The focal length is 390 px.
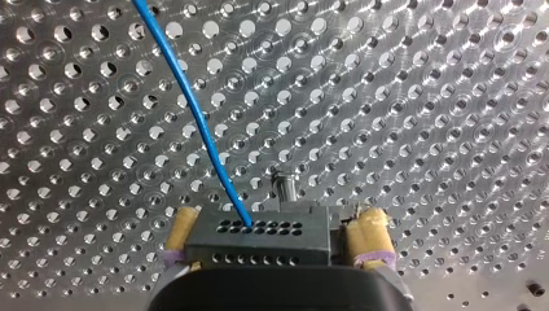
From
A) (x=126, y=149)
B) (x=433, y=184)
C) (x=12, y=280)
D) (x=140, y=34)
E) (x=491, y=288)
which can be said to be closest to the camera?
(x=140, y=34)

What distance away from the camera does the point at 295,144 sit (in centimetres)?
25.1

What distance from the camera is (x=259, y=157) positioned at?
0.835ft

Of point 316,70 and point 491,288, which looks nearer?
point 316,70

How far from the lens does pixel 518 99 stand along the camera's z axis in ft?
0.799

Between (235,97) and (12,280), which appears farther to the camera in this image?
(12,280)

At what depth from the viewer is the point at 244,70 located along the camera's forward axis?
22.7 cm

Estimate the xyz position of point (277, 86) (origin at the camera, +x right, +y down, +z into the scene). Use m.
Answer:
(0.001, -0.048, 0.232)

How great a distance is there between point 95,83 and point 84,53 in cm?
1.7

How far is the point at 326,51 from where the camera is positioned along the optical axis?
0.223 meters

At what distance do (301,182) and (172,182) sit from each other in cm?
8.6

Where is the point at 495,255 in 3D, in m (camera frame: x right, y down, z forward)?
(0.171, 0.070, 0.306)

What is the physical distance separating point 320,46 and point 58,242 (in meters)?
0.225

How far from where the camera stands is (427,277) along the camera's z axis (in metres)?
0.314

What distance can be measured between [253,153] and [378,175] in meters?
0.087

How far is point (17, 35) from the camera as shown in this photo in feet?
0.693

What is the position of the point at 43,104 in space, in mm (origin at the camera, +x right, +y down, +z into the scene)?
(-138, -37, 232)

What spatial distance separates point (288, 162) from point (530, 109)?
0.157m

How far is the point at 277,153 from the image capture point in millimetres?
254

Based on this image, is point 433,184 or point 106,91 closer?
point 106,91

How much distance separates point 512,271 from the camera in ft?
1.036

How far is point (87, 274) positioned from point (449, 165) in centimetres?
27.3

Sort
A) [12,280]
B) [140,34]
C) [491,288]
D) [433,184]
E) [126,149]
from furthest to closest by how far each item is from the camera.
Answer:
[491,288], [12,280], [433,184], [126,149], [140,34]
